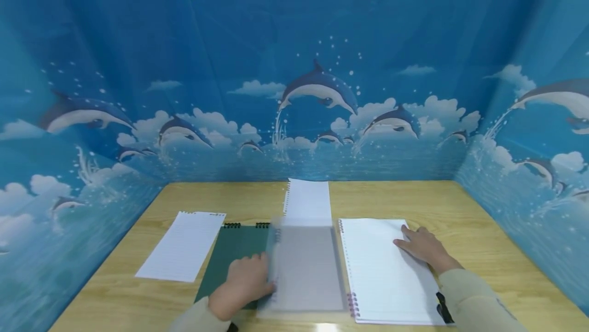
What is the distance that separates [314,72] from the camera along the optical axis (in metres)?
0.487

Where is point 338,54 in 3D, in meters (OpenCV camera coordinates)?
(0.091, -0.262, 0.463)

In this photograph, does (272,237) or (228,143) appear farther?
(228,143)

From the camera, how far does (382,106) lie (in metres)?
0.551

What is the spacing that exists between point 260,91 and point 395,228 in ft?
1.682

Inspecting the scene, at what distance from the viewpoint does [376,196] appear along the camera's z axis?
0.683 metres

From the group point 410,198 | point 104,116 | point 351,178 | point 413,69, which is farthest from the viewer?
point 351,178

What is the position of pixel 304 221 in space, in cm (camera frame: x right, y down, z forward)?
(2.6, 16.9, 60.1)

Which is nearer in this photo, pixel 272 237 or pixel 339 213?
pixel 272 237

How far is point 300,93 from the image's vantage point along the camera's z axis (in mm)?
524

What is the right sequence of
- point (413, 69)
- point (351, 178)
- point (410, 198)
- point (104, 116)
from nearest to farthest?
point (413, 69) → point (104, 116) → point (410, 198) → point (351, 178)

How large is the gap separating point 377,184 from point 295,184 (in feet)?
0.896

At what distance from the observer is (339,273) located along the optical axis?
479 millimetres

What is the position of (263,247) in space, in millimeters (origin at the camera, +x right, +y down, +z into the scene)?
(-78, 221, 535)

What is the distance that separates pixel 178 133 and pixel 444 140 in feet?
2.526

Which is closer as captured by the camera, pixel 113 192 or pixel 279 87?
pixel 279 87

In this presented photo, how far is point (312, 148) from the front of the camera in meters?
0.648

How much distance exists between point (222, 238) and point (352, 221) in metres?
0.348

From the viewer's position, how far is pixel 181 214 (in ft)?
2.092

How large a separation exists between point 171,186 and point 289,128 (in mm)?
478

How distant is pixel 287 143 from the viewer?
631mm

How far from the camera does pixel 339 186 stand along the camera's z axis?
2.398ft

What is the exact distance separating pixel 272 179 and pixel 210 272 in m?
0.359
